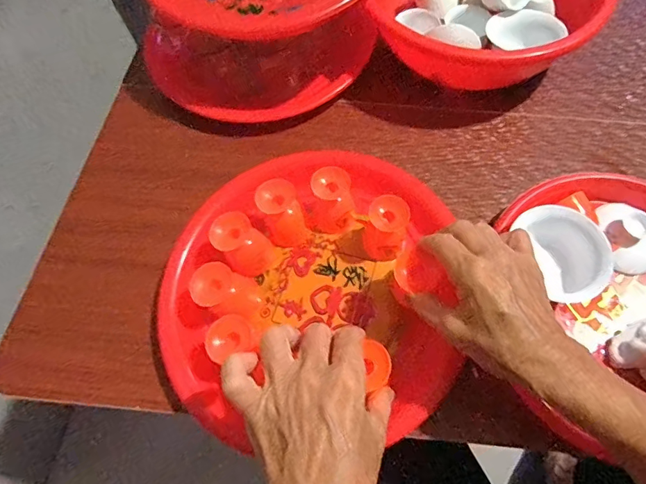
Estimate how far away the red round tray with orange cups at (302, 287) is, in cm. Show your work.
Edge pixels: (161, 355), (462, 355)
Physical size ≈ 25.3 cm
Apparent size = 462 - 161 = 301 px
Focal length ≈ 460 px
Depth = focal length × physical size / apparent size = 460 × 25.3 / 301 = 38.7 cm
